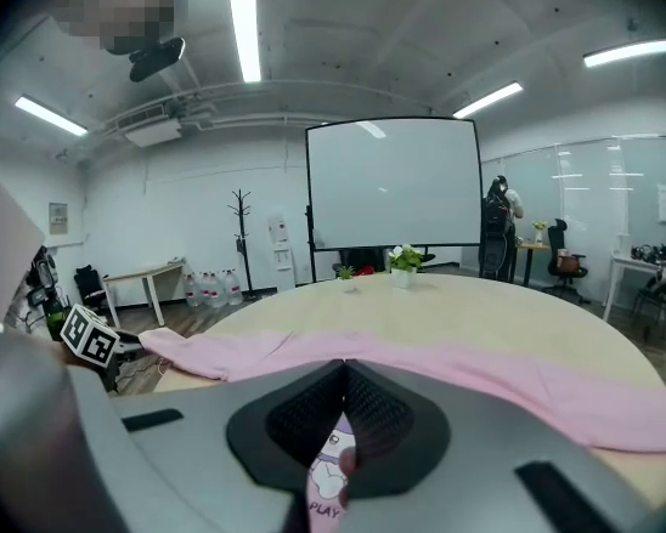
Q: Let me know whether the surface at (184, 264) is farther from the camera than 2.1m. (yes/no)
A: yes
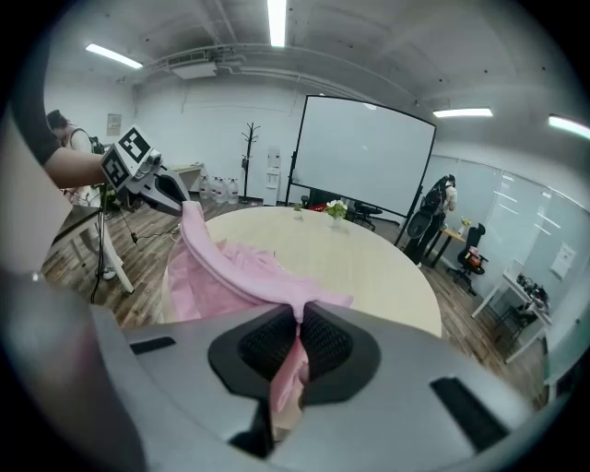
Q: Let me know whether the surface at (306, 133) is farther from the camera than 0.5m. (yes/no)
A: yes
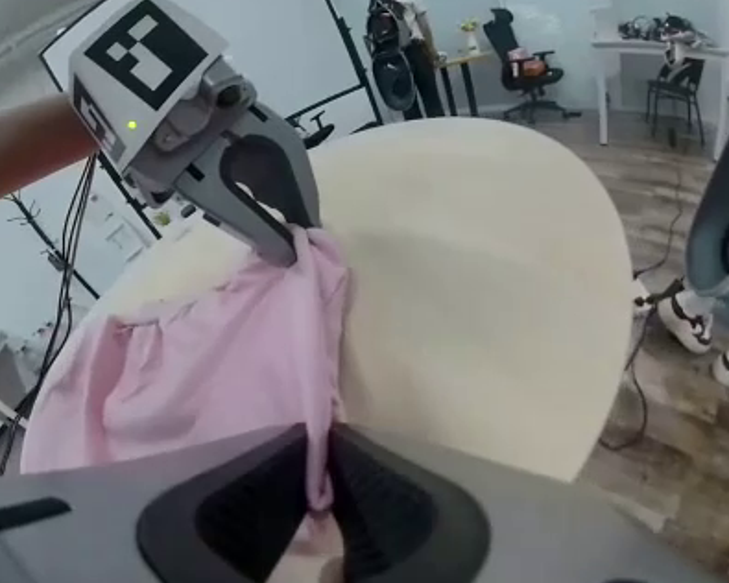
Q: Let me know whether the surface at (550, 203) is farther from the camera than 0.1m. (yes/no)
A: yes
